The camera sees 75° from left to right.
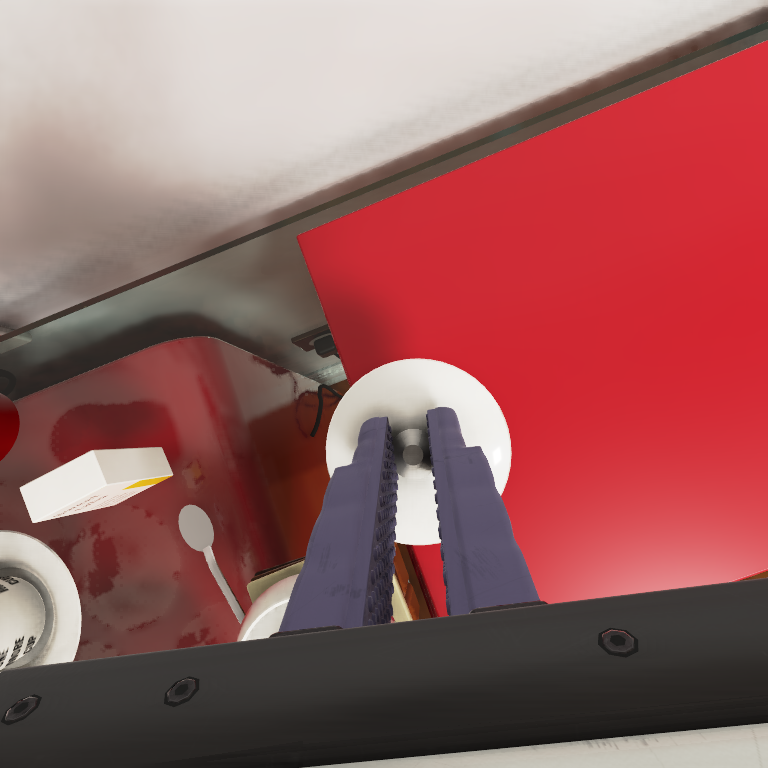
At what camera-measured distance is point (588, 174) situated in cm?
32.3

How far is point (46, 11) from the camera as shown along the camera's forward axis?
0.200 meters

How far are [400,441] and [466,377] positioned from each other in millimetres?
47

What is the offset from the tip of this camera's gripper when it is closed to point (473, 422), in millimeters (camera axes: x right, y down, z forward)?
(27, -6, 9)

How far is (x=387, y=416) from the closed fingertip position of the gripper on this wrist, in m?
0.017

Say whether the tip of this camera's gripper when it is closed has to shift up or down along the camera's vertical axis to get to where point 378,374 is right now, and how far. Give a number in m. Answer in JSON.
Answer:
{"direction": "up", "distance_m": 0.027}

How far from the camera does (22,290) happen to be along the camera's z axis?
1.250 ft

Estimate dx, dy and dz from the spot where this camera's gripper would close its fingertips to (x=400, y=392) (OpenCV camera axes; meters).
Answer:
(-0.004, -0.019, 0.012)

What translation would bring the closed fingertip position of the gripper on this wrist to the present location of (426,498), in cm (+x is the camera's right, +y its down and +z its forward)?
(0.6, 2.6, 0.6)

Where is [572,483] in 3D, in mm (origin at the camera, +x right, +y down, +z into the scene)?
(115, 61, 306)

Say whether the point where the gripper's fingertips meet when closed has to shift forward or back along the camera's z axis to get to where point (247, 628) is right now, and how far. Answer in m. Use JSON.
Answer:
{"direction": "forward", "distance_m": 0.047}

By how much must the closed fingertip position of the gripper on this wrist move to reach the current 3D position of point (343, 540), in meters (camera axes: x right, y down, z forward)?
(-0.021, 0.014, -0.089)

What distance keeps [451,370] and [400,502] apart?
0.062 meters

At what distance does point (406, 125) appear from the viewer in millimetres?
355

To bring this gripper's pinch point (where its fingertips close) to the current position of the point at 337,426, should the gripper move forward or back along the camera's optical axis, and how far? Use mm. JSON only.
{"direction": "forward", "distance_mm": 20}

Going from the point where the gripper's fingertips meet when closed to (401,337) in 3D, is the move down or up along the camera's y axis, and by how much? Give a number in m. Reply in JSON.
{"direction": "up", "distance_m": 0.053}

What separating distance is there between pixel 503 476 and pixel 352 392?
7.6cm

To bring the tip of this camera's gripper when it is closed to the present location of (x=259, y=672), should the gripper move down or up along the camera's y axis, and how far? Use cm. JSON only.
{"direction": "down", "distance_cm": 1.7}

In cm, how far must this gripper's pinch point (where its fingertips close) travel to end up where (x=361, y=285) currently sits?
15.5

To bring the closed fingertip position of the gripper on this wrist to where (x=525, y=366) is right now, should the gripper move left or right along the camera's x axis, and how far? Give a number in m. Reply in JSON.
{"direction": "right", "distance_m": 0.077}
